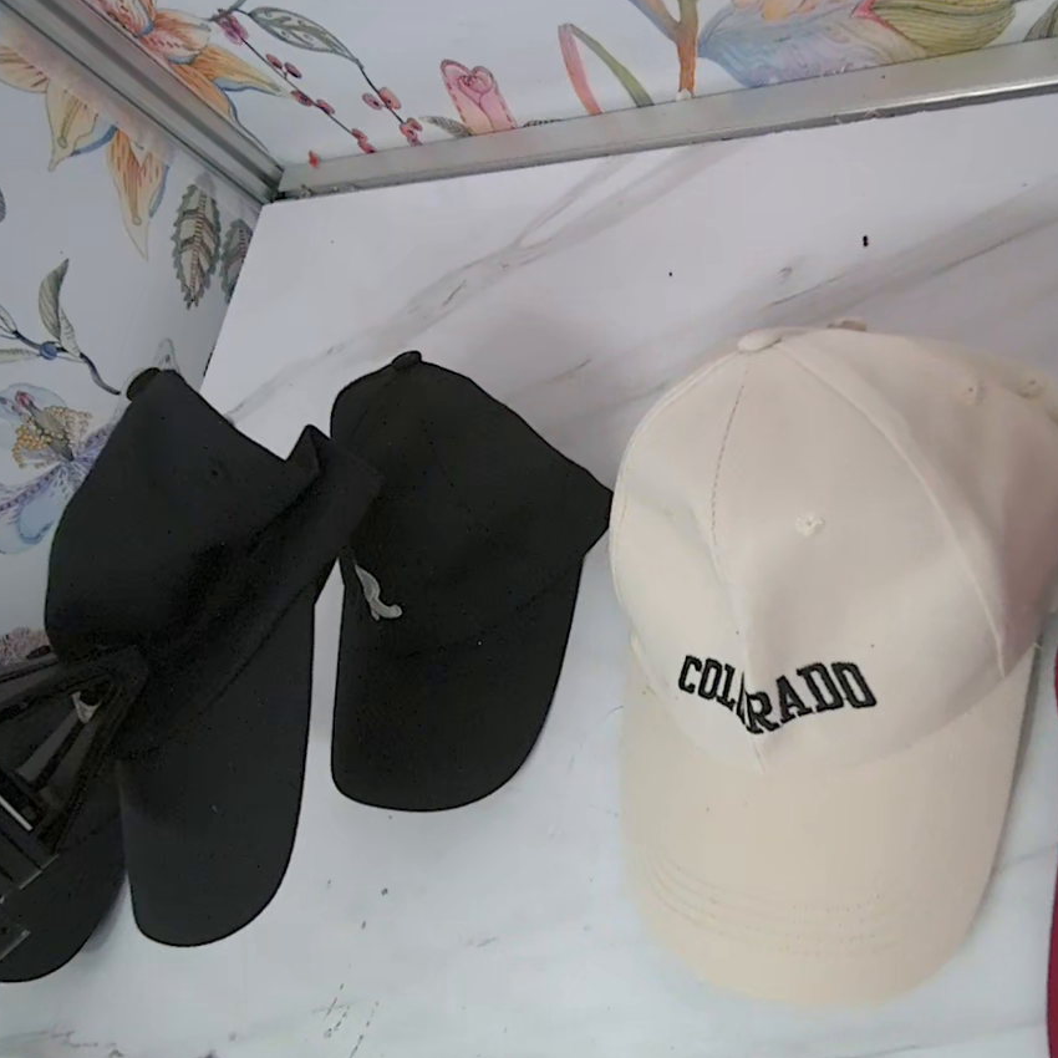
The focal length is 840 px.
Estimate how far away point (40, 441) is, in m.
0.651
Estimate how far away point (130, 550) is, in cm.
30.9
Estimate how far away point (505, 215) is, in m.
0.535
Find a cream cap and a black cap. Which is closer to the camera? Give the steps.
Cream cap: at (818, 603), depth ≈ 27.5 cm
Black cap: at (196, 547), depth ≈ 30.9 cm
Compare the depths: 27.5 < 30.9
Closer: cream cap
